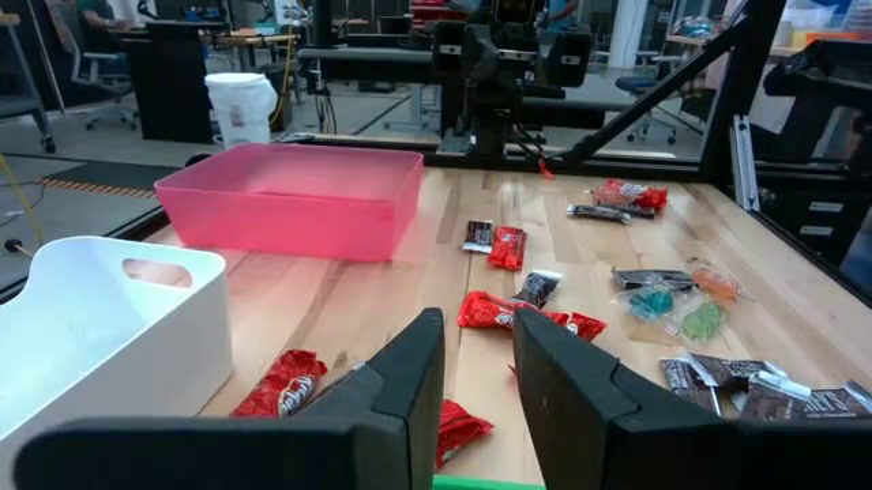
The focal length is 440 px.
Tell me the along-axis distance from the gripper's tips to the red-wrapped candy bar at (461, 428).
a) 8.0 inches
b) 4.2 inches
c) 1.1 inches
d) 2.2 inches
b

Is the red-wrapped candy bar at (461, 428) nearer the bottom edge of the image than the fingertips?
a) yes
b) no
a

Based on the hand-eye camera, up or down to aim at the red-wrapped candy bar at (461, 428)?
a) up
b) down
b

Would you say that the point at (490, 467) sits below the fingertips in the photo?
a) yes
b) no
a

